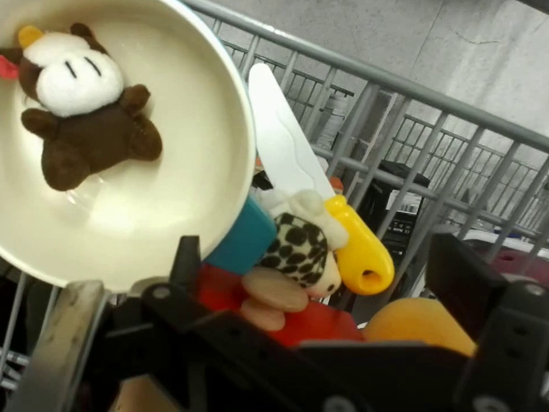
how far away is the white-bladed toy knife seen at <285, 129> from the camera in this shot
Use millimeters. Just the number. 212
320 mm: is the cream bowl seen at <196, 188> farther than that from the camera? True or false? false
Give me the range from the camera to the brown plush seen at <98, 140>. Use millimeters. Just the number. 181
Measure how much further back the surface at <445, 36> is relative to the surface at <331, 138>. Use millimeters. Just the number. 119
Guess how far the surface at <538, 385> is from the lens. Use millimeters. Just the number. 77
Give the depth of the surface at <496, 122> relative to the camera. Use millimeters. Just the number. 213
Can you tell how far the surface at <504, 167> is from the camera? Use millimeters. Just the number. 225
